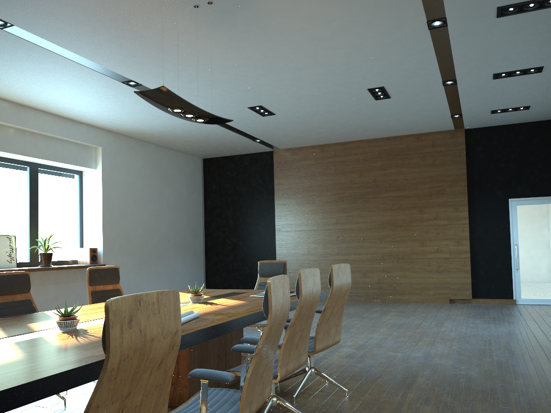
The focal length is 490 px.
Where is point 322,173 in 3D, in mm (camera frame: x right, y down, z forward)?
(1112, -771, 11562)

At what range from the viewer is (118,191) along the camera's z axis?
994 cm

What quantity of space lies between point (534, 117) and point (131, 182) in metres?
8.28

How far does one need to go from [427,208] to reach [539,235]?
223cm

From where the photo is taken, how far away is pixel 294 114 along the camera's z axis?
896cm

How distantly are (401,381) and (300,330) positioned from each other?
165 centimetres

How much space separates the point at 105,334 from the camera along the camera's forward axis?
160 cm

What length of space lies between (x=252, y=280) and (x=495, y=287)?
559 cm

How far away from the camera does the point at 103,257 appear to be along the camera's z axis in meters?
9.43

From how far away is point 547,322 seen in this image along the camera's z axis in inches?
297

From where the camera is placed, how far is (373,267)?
1093cm

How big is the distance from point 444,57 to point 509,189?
15.5ft

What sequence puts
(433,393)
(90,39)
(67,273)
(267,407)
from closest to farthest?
1. (267,407)
2. (433,393)
3. (90,39)
4. (67,273)

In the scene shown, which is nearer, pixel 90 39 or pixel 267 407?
pixel 267 407

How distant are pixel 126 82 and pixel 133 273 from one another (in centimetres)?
453

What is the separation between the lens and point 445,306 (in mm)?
9788

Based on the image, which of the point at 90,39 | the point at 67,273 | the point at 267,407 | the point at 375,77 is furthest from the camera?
the point at 67,273

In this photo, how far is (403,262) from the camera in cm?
1068

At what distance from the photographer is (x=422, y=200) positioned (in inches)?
418

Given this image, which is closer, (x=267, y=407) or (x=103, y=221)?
(x=267, y=407)

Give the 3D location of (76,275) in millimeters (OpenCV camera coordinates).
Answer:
(-3689, 1284, 8942)

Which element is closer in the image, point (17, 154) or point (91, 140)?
point (17, 154)

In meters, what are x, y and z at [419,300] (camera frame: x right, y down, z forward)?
(3.13, 2.05, 10.45)
